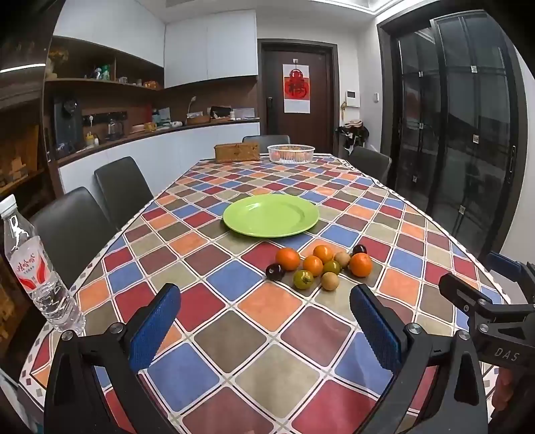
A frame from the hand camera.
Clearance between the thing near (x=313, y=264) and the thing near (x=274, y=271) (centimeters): 3.2
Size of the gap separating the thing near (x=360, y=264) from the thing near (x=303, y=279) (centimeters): 6.7
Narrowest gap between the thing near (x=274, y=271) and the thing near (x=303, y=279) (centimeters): 1.9
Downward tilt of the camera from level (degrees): 27
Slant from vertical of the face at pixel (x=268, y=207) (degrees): 83
